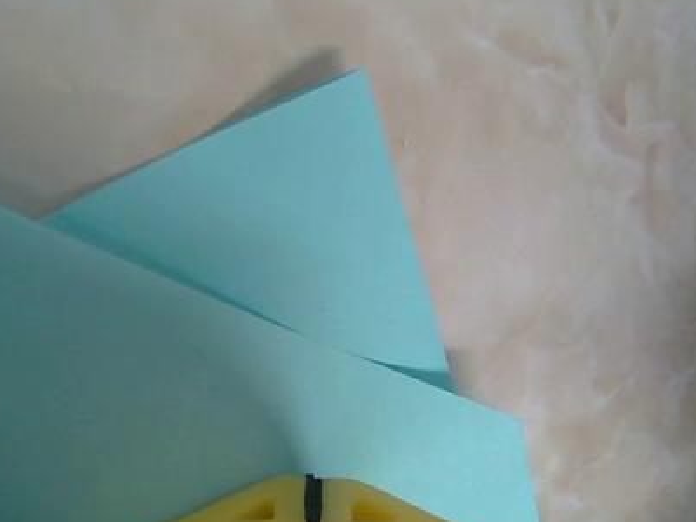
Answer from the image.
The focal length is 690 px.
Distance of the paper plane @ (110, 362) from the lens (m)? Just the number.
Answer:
0.074
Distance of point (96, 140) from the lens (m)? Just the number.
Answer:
0.073
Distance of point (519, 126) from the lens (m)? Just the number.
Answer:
0.127
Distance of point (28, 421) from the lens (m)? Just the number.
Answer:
0.069
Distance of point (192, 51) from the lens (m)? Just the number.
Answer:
0.080
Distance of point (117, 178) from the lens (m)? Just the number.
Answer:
0.075
